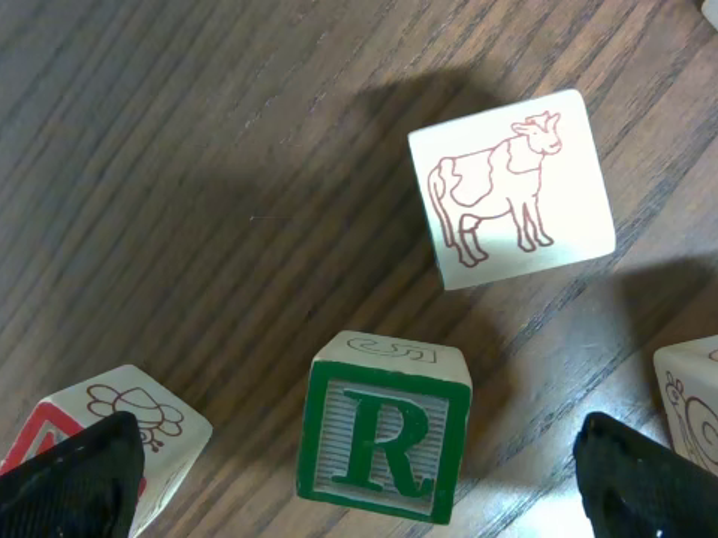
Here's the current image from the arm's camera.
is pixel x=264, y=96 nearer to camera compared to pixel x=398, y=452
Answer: No.
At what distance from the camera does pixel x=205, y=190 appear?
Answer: 12.3 cm.
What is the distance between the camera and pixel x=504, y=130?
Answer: 8.3 cm.
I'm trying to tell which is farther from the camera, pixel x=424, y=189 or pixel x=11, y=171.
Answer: Pixel x=11, y=171.
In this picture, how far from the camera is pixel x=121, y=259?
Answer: 12.8 cm.
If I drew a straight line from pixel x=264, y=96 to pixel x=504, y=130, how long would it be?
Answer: 6.4 cm.
